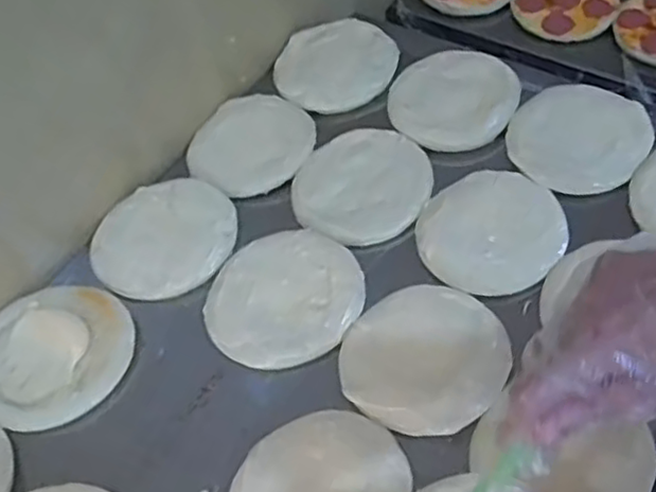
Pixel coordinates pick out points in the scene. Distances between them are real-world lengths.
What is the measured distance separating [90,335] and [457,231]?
36.2 centimetres

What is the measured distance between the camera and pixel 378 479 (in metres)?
0.560

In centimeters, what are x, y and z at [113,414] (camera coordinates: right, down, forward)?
(-18.9, 15.6, 68.6)

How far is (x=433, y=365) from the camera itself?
607mm

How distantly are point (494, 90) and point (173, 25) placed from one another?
0.351m

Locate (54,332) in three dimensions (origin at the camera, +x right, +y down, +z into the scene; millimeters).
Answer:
(-250, 84, 726)

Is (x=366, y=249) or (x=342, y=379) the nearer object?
(x=342, y=379)

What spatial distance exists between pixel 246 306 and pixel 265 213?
129 mm

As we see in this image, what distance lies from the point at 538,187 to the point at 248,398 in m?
0.353

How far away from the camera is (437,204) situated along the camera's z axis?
28.07 inches

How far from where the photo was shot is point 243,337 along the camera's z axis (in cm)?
68.7

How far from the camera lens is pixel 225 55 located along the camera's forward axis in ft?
2.904

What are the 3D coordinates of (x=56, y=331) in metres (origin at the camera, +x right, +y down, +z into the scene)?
(-0.248, 0.084, 0.727)

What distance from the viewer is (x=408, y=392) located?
0.598 meters

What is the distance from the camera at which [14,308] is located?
76.2 centimetres

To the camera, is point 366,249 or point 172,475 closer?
point 172,475

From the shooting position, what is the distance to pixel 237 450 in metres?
0.635

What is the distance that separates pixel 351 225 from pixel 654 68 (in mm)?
478

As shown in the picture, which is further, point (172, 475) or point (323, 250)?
point (323, 250)

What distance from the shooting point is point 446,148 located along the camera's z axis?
0.781 meters

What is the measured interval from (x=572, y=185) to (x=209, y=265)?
15.00 inches
